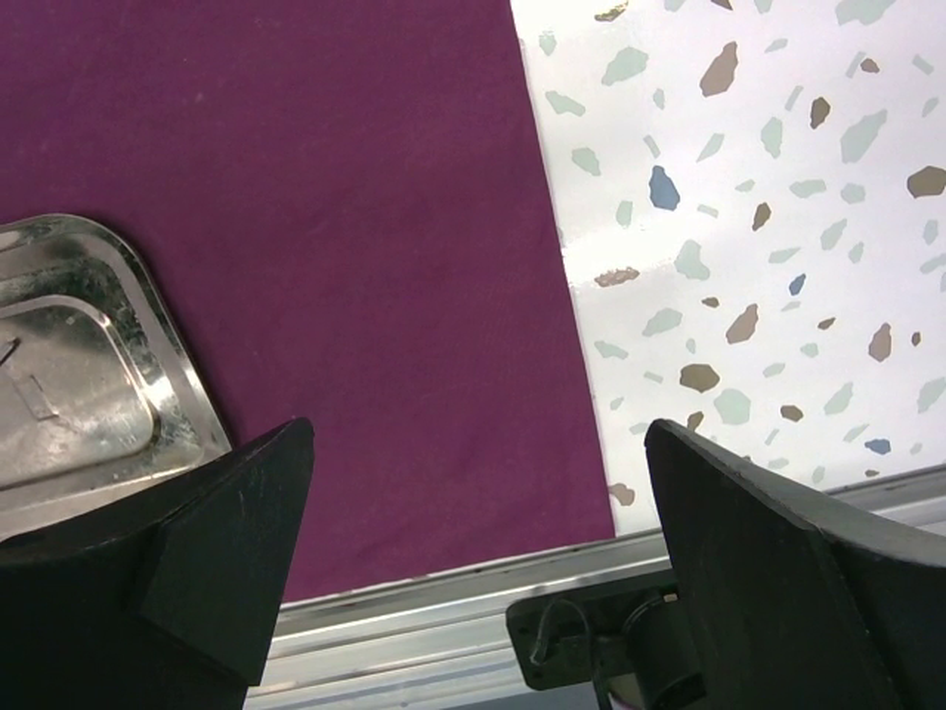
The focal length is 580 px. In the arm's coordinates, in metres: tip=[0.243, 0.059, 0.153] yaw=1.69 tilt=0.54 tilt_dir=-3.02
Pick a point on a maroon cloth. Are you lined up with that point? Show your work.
Maroon cloth: at (320, 173)
Where the gripper would land: (483, 302)
Error right in the image ≈ -0.073 m
Error up in the image ≈ 0.060 m
Image right, in the arm's axes = (cos(yaw), sin(yaw)) = (cos(1.69), sin(1.69)) = (-0.119, 0.993)
Image up, in the arm's axes = (-sin(yaw), cos(yaw)) = (-0.993, -0.119)
Move = error right × image right + error up × image up = -0.073 × (-0.119, 0.993) + 0.060 × (-0.993, -0.119) = (-0.051, -0.080) m
New position = tip + move = (0.243, 0.059) + (-0.051, -0.080) = (0.192, -0.021) m
Length of the move = √((-0.051)² + (-0.080)²) = 0.095 m
Lined up (within 0.02 m)? 0.095 ≥ 0.02, so no
